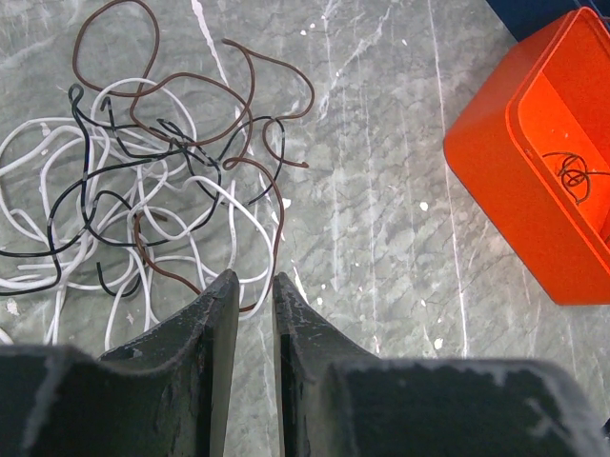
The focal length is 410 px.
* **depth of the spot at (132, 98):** 208 mm
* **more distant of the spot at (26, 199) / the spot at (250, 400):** the spot at (250, 400)
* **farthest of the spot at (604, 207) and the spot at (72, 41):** the spot at (604, 207)
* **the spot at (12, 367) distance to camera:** 31 mm
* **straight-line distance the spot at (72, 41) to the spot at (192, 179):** 91 mm
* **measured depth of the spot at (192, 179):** 216 mm
